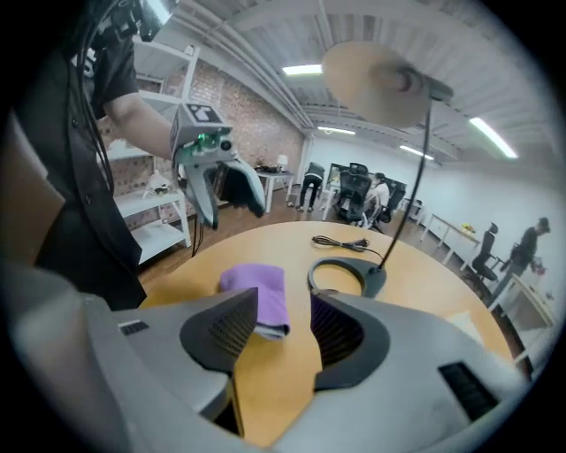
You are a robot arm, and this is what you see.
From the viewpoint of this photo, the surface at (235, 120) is 76.6 inches away.
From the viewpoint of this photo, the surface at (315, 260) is 12.8 inches away.
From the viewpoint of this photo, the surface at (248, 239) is 14.5 inches away.
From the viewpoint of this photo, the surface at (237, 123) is 79.0 inches away.
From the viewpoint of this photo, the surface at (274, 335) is 5.9 inches away.
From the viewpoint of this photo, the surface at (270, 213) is 100.9 inches away.
